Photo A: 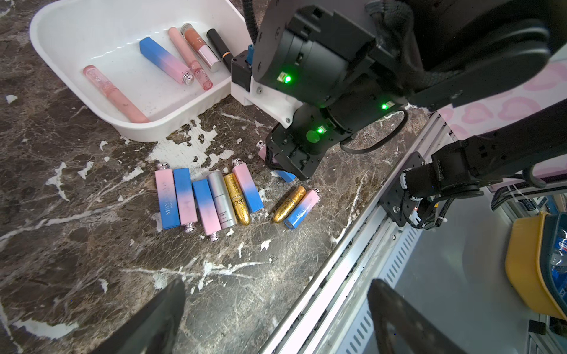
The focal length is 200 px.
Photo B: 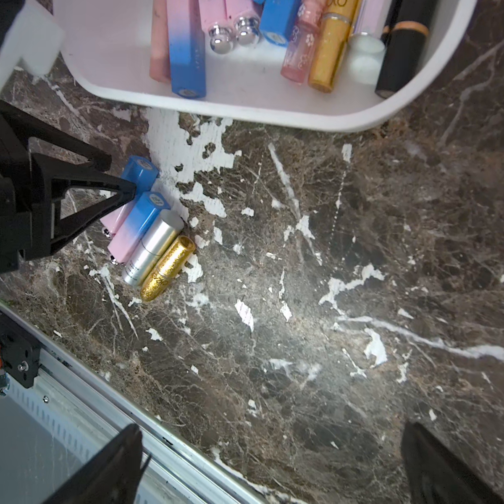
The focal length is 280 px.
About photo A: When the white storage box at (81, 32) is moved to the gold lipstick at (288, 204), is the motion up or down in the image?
down
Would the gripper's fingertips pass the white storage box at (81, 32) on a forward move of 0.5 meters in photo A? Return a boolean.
true
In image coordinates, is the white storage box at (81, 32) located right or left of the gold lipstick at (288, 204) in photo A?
left
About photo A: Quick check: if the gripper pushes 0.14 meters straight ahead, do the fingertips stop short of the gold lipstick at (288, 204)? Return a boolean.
true
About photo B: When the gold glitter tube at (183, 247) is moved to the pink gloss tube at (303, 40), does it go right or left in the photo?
right
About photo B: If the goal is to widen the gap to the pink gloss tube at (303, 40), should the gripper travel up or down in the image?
down
